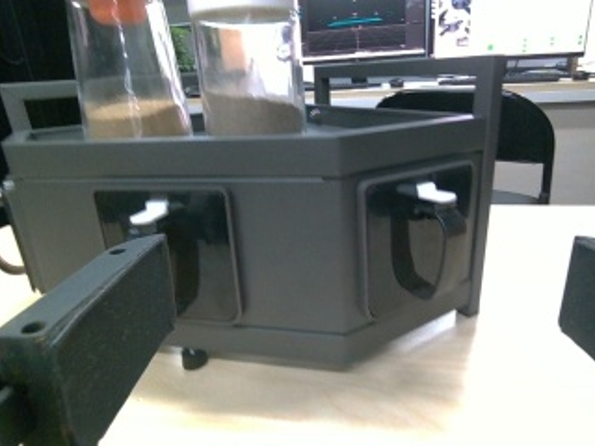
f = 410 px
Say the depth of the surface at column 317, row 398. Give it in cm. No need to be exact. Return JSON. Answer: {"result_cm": 21}
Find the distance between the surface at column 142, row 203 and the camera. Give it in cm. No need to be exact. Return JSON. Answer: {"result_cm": 22}
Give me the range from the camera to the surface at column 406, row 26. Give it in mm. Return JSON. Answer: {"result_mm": 1717}
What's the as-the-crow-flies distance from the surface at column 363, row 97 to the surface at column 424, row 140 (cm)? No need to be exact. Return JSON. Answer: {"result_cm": 144}
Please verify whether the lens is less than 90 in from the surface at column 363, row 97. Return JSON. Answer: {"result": true}
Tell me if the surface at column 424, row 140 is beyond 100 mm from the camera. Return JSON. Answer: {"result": true}
